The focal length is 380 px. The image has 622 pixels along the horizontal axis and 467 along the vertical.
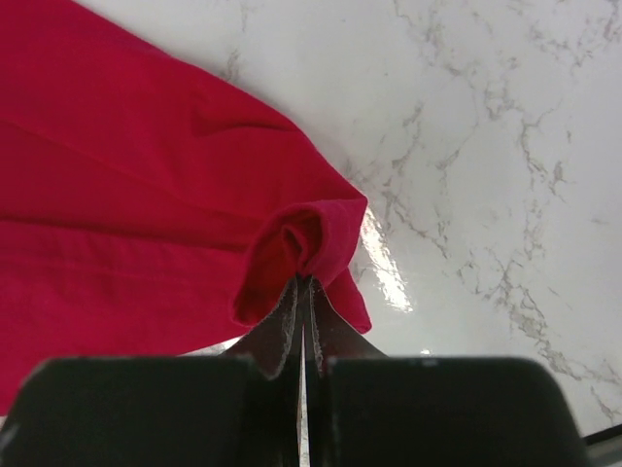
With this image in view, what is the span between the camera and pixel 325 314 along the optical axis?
4.08 inches

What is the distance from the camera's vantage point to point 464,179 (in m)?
0.226

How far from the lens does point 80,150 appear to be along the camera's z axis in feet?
0.695

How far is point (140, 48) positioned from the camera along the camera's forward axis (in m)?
0.210

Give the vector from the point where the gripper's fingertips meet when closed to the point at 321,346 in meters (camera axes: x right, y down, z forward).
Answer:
(0.005, 0.004, -0.067)

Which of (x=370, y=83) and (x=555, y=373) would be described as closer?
(x=370, y=83)

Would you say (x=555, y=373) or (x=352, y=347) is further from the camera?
(x=555, y=373)

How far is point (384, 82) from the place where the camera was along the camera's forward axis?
0.219 metres

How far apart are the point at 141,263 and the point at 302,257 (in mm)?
115

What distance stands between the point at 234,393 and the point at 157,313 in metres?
0.205

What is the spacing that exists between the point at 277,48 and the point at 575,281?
0.229 meters

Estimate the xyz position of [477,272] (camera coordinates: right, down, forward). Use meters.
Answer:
(0.104, 0.024, 0.233)

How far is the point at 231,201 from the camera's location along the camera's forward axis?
21.3 cm

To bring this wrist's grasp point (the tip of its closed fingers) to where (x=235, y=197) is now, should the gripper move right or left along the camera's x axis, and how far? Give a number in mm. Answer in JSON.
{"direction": "left", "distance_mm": 39}

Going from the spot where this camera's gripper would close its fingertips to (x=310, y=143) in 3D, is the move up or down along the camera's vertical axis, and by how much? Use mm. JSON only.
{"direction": "up", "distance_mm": 73}

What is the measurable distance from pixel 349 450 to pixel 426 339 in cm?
22.7

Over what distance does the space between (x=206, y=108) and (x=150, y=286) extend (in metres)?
0.105

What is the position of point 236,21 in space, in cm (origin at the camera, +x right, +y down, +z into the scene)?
(-4.1, -12.1, 21.5)

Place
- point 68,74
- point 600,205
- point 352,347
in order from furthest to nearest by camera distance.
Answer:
point 600,205
point 68,74
point 352,347

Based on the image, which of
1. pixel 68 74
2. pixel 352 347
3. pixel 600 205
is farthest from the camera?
pixel 600 205

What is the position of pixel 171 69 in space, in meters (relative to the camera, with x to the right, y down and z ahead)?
(-0.075, -0.090, 0.207)

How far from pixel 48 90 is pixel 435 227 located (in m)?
0.234

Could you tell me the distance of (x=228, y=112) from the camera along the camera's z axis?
0.690ft

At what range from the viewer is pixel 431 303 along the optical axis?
0.236 meters

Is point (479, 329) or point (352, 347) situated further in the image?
point (479, 329)

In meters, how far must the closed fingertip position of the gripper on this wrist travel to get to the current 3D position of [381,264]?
0.096

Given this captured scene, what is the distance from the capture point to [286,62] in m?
0.218
